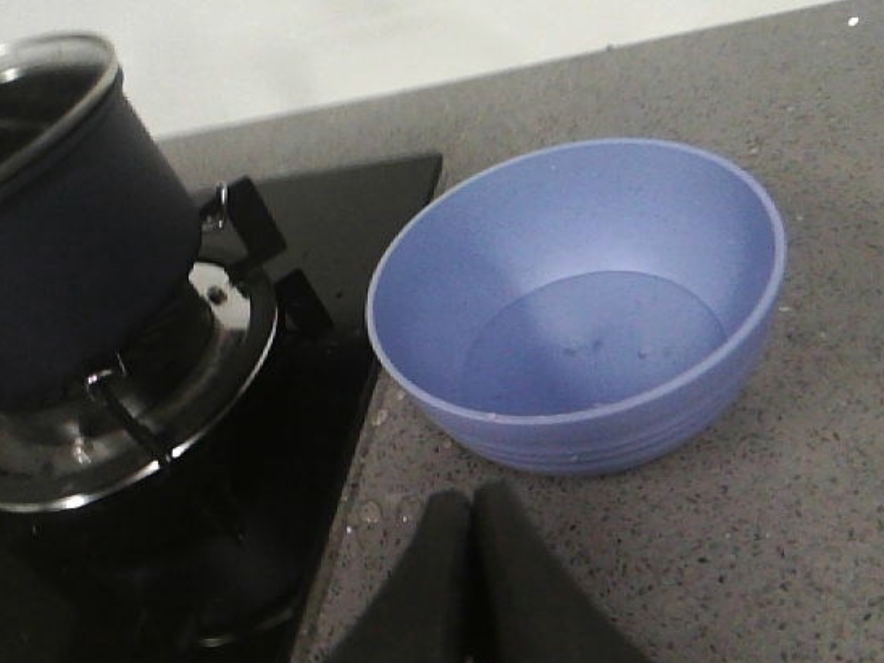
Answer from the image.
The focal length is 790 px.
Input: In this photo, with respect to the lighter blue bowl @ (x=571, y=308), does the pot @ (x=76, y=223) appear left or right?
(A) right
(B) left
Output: B
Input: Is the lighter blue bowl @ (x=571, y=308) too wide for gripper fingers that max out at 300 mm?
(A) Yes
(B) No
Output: B
